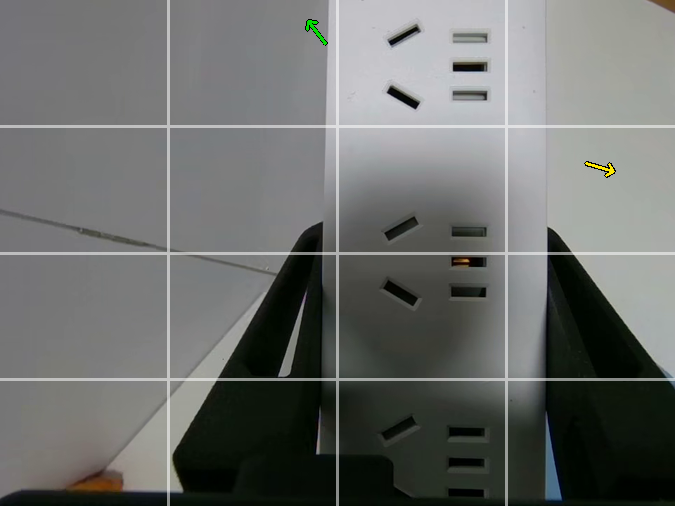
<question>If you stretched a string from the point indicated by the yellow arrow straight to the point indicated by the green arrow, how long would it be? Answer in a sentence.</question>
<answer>The actual distance between the point indicated by the yellow arrow and the point indicated by the green arrow is close to 26.0 cm.</answer>
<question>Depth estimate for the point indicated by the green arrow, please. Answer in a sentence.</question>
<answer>From the lens, the point indicated by the green arrow is about 30.1 cm away.</answer>
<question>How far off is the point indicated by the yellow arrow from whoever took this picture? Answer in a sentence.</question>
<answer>The estimated depth of the point indicated by the yellow arrow from the camera is 34.7 cm.</answer>
